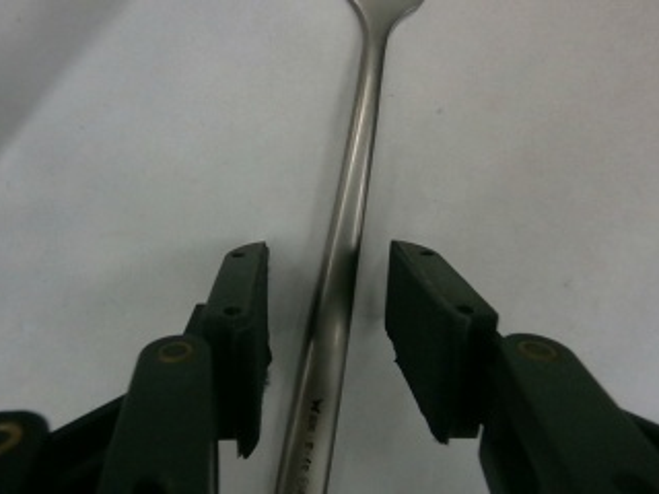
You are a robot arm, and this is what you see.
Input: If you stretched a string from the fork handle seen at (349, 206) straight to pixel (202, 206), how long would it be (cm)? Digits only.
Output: 3.6
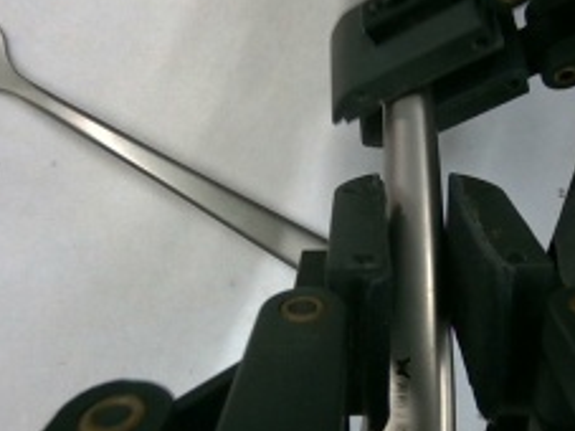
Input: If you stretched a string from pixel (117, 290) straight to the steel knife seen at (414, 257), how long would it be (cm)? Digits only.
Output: 9.5
